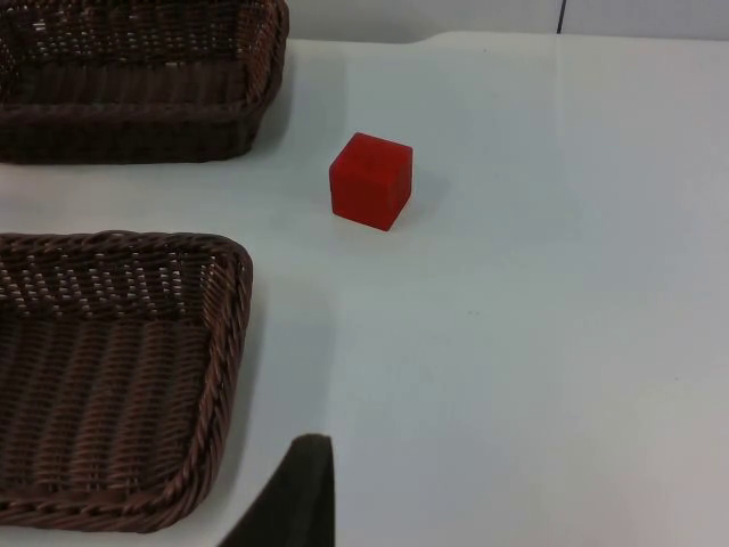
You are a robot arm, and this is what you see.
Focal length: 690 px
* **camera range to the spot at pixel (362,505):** 39.8 centimetres
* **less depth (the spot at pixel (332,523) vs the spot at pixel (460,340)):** the spot at pixel (332,523)
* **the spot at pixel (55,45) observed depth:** 67.5 centimetres
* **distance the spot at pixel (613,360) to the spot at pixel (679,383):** 4.1 centimetres
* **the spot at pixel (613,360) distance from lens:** 45.5 centimetres
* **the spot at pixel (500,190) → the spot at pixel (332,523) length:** 49.7 centimetres
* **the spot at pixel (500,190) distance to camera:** 56.7 centimetres
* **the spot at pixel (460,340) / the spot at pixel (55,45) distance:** 49.7 centimetres
